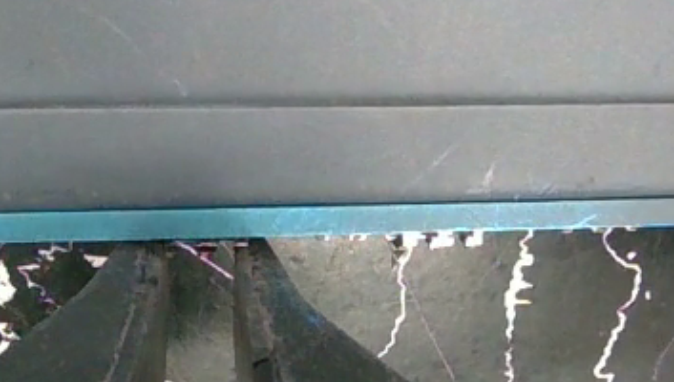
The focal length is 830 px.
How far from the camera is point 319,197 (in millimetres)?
125

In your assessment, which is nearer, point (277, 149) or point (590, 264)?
point (277, 149)

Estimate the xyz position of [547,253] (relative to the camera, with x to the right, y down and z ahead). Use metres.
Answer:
(0.045, 0.013, 0.189)

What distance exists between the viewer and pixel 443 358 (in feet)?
0.630

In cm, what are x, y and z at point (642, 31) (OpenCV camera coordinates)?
(4.4, -2.4, 12.8)

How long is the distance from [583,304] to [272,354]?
0.122 metres

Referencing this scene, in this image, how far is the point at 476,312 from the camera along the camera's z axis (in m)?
0.190

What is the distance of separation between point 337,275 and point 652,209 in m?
0.066

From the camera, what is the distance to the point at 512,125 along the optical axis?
0.128 m

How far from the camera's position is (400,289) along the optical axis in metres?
0.184

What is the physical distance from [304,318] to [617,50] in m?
0.063

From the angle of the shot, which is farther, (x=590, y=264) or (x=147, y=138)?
(x=590, y=264)

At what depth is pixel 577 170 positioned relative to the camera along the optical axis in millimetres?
133

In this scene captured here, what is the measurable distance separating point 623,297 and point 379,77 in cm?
10.4

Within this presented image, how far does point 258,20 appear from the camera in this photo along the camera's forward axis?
0.373 ft

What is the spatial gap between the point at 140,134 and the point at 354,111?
31 mm

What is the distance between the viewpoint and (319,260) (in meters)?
0.177

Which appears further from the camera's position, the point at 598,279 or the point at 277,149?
the point at 598,279

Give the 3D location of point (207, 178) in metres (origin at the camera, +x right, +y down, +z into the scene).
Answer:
(-0.019, -0.002, 0.120)

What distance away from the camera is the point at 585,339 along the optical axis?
199mm

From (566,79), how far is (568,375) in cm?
9.6
